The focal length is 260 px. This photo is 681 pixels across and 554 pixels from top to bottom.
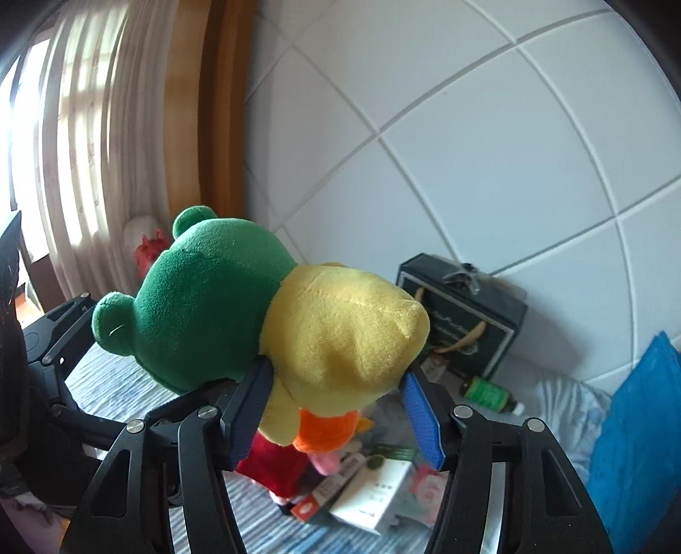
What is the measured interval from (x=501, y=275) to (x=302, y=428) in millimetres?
564

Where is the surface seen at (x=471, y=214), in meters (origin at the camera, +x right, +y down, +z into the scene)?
(0.294, -0.166, 0.497)

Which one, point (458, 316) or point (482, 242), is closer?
point (458, 316)

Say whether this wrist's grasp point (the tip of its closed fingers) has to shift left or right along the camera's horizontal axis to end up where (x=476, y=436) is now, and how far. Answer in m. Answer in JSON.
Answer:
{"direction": "right", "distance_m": 0.039}

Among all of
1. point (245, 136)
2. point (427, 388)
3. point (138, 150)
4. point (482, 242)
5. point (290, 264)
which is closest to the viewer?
point (427, 388)

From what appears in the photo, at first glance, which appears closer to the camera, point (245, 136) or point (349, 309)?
point (349, 309)

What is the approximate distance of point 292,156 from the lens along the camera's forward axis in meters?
0.671

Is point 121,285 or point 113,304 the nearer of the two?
point 113,304

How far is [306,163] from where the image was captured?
659mm

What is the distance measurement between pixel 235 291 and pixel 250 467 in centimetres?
26.5

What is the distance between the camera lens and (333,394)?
0.101 metres

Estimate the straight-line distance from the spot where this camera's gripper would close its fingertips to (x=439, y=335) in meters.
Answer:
0.431

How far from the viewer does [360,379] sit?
0.320 feet

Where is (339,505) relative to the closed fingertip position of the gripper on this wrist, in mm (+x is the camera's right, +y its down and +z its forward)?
(4, 244, 132)

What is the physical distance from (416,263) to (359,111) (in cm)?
38.6

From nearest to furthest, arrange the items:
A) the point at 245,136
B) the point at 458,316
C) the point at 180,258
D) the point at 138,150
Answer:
1. the point at 180,258
2. the point at 458,316
3. the point at 245,136
4. the point at 138,150

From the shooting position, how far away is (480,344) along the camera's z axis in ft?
1.434

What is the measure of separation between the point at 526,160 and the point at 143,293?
61.1 centimetres

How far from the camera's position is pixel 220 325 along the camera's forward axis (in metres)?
0.108

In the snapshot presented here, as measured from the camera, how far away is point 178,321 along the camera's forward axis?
10.3 centimetres

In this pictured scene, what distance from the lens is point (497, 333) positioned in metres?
0.404

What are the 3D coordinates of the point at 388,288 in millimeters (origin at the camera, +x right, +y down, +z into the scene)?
(22, -1, 106)

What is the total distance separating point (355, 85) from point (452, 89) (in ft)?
0.759

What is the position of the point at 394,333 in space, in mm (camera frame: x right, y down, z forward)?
(22, 15, 93)

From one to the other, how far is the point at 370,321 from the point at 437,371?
1.471 ft

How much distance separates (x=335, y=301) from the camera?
0.349ft

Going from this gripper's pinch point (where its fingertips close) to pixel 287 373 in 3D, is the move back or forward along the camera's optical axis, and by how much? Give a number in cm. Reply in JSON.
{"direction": "back", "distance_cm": 2.4}
